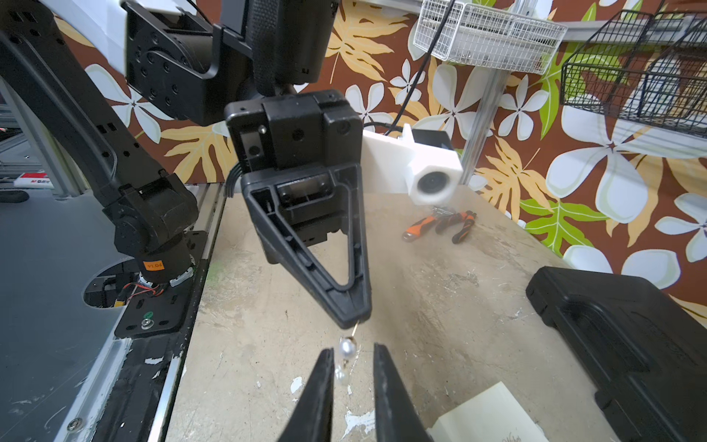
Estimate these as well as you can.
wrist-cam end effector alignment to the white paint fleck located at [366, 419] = 0.01 m to the right and 0.21 m down
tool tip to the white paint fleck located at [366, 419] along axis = 0.09 m
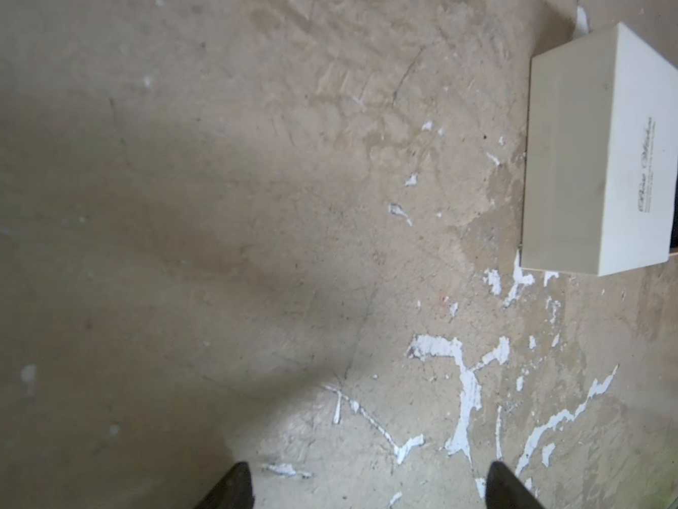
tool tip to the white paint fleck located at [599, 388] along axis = 0.13 m
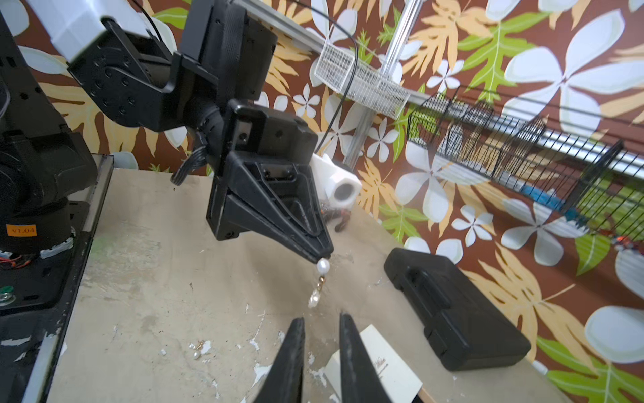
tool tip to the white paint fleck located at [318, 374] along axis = 0.11 m
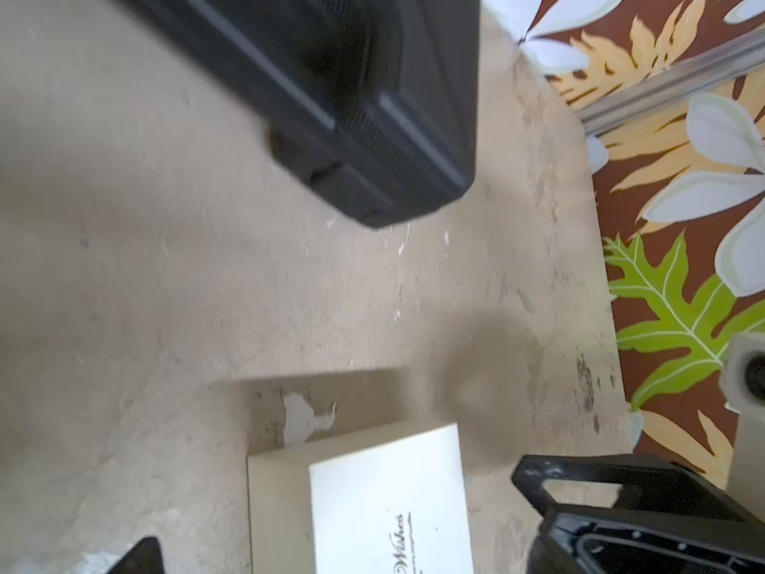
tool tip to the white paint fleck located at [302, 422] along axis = 0.08 m
